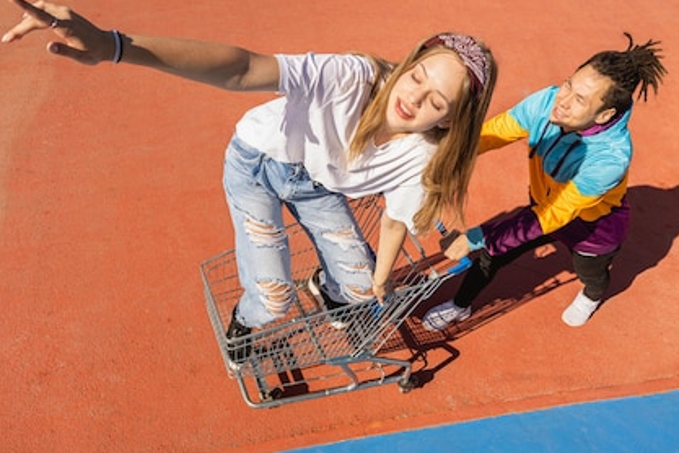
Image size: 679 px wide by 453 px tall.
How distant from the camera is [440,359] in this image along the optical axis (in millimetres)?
3827

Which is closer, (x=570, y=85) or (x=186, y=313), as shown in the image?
(x=570, y=85)

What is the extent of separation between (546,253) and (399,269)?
45.6 inches

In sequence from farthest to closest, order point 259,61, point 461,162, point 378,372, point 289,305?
1. point 378,372
2. point 289,305
3. point 461,162
4. point 259,61

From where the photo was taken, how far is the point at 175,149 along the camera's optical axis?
5017 millimetres

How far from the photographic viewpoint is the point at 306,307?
378cm

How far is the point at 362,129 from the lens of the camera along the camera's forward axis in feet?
7.94

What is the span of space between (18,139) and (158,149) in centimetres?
107

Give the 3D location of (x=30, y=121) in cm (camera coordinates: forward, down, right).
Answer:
(512, -83, -246)

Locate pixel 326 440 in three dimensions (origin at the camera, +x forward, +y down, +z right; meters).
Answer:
(3.39, 1.15, -0.07)

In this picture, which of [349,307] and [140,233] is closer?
[349,307]

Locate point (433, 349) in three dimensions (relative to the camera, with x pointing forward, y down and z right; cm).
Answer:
(387, 75, 58)

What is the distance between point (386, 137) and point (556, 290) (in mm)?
2345

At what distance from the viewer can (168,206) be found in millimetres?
4543

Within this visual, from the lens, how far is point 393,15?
7.02 m

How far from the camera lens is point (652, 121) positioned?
5.82 meters

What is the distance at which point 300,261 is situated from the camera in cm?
401

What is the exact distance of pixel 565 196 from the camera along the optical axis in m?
3.23

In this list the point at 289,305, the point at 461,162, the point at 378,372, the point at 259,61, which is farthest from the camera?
the point at 378,372

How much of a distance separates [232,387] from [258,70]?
2062 millimetres

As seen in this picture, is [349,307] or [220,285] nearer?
[349,307]

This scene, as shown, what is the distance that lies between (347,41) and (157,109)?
7.06 feet

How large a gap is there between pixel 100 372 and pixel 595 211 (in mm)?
2851
